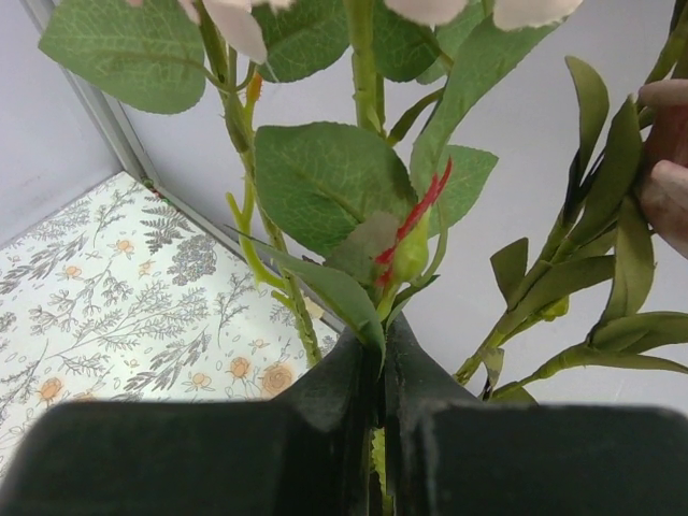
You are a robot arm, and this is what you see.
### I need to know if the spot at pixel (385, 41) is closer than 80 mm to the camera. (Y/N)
N

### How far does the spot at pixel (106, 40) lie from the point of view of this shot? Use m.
roughly 0.106 m

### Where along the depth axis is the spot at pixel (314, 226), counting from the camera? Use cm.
roughly 10.8 cm

